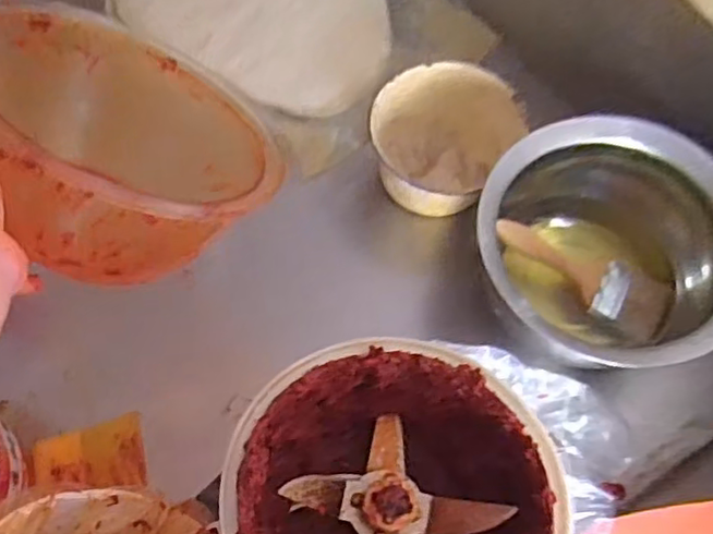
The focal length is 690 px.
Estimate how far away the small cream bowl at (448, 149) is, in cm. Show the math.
Opposite edges: (368, 129), (528, 129)
Real size: about 17.7 cm
Size in pixels = 528 - 368 = 160 px
Distance = focal length * real size / size in pixels = 690 * 17.7 / 160 = 76.3 cm
